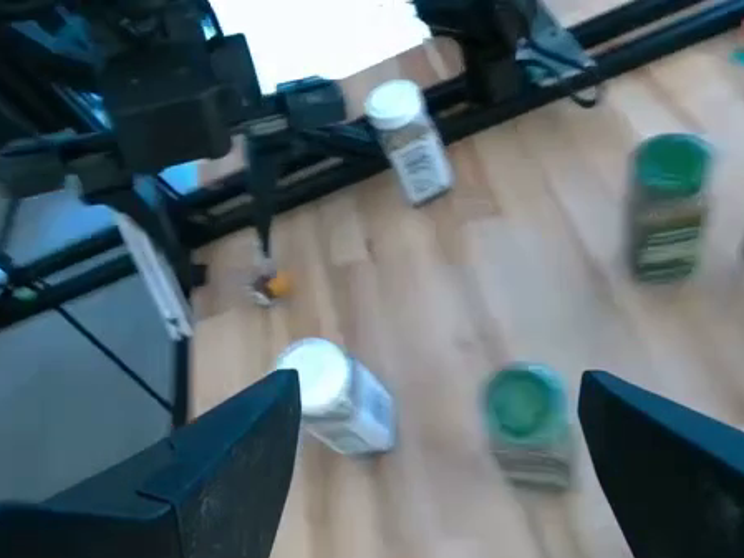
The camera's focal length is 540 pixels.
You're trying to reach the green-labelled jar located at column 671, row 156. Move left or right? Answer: Right for the green-labelled jar located at column 671, row 156.
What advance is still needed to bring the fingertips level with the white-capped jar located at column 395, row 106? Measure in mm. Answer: Looks like 359 millimetres.
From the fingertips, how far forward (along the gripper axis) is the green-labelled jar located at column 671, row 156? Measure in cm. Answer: 23.0 centimetres forward.
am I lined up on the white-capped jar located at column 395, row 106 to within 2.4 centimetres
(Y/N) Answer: N
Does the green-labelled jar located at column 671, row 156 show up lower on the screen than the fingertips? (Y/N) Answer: N.
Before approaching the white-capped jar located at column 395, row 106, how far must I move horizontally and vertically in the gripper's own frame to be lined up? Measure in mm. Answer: It's 9 millimetres left and 50 millimetres up.
